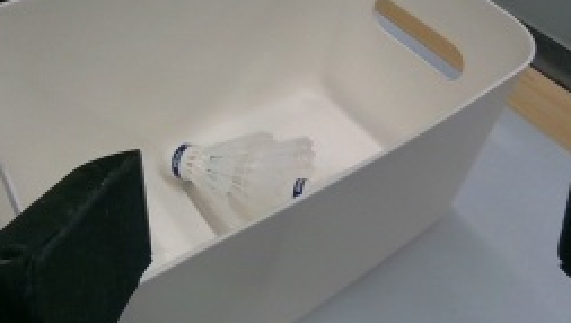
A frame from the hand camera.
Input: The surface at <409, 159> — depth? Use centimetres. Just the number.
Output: 21.4
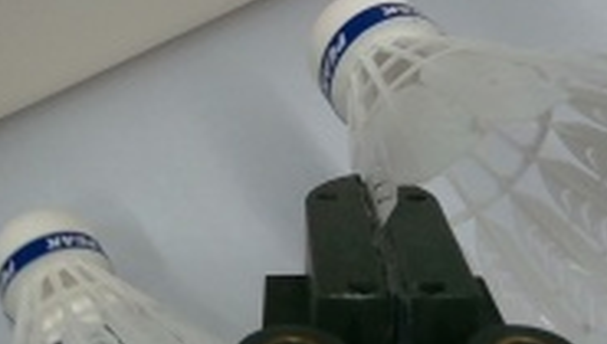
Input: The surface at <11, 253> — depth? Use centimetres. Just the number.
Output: 16.1
